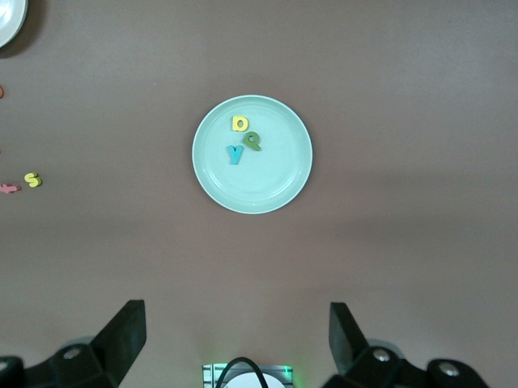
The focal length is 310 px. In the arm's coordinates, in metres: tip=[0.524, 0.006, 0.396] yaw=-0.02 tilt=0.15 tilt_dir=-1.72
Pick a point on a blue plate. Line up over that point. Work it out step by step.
Blue plate: at (248, 181)
Spot straight below the gripper: (256, 169)
Error right in the image ≈ -0.015 m
Error up in the image ≈ -0.022 m
Image right, in the arm's axes = (cos(yaw), sin(yaw)) = (cos(-0.02), sin(-0.02)) = (1.000, -0.020)
Image up, in the arm's axes = (-sin(yaw), cos(yaw)) = (0.020, 1.000)
Move = error right * image right + error up * image up = -0.015 * (1.000, -0.020) + (-0.022) * (0.020, 1.000) = (-0.015, -0.022) m
Target = tip + move = (0.524, 0.006) + (-0.015, -0.022) = (0.509, -0.016) m
Distance to move = sqrt((-0.015)^2 + (-0.022)^2) = 0.027 m
Already lined up (within 0.02 m)? 0.027 >= 0.02, so no
